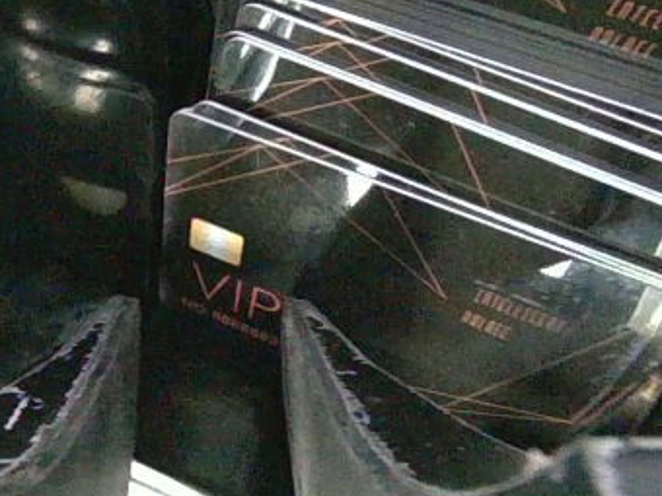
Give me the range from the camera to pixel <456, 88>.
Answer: About 130 millimetres from the camera.
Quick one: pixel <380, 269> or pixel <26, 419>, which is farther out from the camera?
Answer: Pixel <380, 269> is further away.
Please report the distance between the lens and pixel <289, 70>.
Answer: The camera is 134 millimetres from pixel <289, 70>.
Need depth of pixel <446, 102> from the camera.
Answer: Close to 131 millimetres.
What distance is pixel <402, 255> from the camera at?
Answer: Close to 139 millimetres.
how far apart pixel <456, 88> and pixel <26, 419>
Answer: Roughly 86 millimetres.
